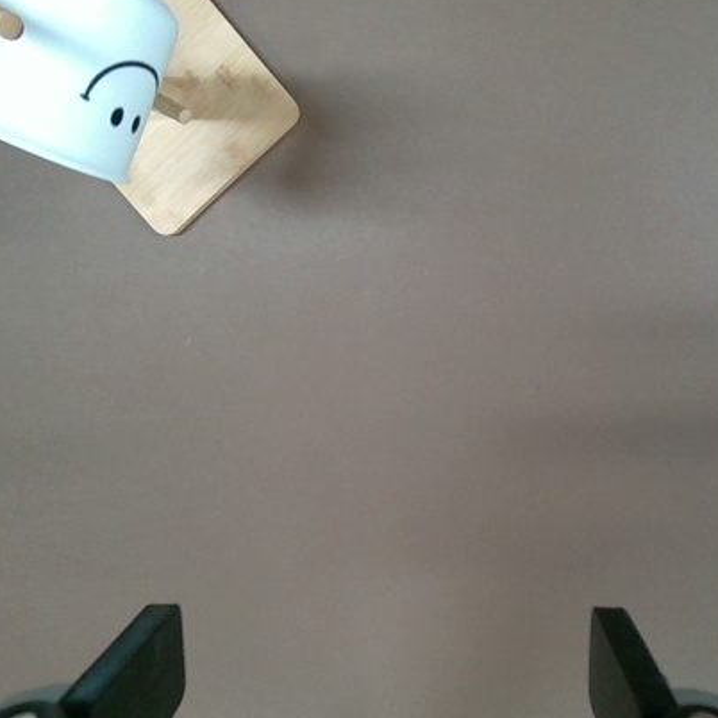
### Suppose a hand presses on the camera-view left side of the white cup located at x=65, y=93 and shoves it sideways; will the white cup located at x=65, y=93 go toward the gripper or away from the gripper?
toward the gripper

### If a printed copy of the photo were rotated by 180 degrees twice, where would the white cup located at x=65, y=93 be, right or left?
left

